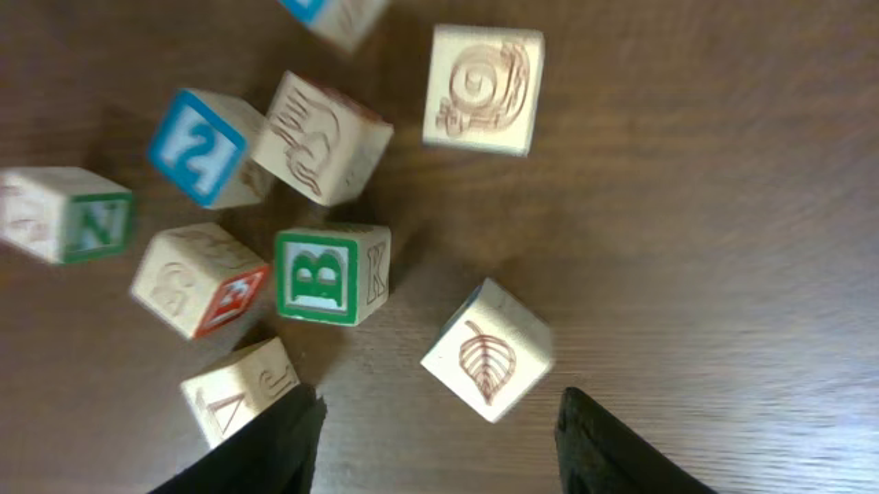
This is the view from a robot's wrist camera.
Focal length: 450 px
### Check whether the block near [489, 358] sits less than 0.089 meters away from the jaw tips. (yes/no)
yes

